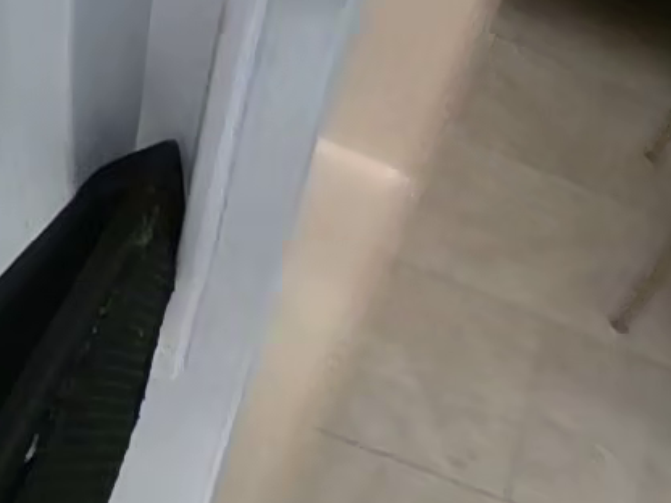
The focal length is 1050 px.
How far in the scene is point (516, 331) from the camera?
66.78 inches

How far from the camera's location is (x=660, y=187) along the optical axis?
2.009 m

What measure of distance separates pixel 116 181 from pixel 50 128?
0.59 inches

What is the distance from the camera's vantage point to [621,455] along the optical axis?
5.226 ft

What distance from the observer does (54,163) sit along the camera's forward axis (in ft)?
0.446

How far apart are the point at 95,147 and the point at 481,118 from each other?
1.880 metres

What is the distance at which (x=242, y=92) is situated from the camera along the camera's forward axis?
4.91 inches

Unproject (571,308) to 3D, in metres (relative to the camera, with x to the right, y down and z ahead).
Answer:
(0.403, 0.095, 1.755)

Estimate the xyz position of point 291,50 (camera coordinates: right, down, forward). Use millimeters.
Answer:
(-5, -23, 121)

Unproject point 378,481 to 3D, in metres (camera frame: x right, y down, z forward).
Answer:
(0.063, 0.312, 1.462)

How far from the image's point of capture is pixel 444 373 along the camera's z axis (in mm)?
1603

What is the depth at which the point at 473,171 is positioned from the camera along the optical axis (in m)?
1.891

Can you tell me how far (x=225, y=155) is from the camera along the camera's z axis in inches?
5.15

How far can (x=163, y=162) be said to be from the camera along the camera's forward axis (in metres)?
0.128
